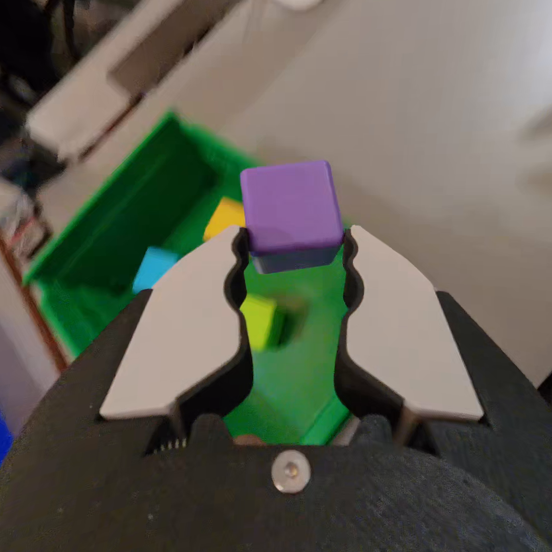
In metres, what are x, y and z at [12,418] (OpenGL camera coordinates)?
(-0.309, -0.165, -0.419)

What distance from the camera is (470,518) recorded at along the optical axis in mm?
46

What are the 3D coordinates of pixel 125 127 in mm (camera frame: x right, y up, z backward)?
(-219, 222, -473)

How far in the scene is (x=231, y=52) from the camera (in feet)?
1.448

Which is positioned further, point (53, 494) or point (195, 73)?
point (195, 73)

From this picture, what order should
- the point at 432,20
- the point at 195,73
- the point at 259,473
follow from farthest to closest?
the point at 195,73 → the point at 432,20 → the point at 259,473

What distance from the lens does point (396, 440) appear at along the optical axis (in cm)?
6.8

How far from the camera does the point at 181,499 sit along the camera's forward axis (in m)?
0.051

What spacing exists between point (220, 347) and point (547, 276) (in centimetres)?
31.2

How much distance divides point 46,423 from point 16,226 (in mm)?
532

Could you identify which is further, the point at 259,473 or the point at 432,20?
the point at 432,20

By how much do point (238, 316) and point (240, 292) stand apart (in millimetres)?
23

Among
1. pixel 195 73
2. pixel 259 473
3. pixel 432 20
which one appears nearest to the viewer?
pixel 259 473

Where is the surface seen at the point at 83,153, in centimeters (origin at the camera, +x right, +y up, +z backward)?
(-28.5, 18.8, -48.9)

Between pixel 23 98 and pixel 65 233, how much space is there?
1.941 m

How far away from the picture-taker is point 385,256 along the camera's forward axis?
0.104m

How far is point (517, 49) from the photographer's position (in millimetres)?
310

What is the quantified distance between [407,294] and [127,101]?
0.547 metres

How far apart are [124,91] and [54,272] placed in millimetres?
327

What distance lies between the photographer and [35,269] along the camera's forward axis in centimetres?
31.4

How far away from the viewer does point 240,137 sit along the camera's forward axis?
40.3cm

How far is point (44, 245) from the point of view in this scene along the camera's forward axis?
467 mm
